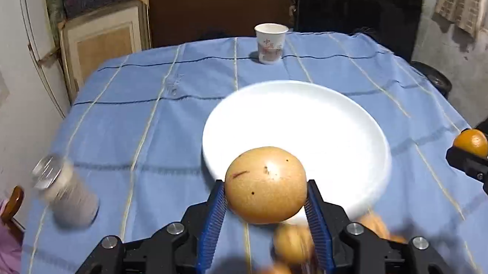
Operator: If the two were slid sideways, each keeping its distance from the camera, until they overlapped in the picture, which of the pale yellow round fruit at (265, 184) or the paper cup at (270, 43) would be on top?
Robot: The pale yellow round fruit
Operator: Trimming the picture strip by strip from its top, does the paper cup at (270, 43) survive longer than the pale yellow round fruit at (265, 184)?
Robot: No
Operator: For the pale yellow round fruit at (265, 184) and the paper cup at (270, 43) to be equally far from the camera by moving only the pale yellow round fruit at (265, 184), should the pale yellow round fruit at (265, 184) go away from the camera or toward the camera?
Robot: Away from the camera
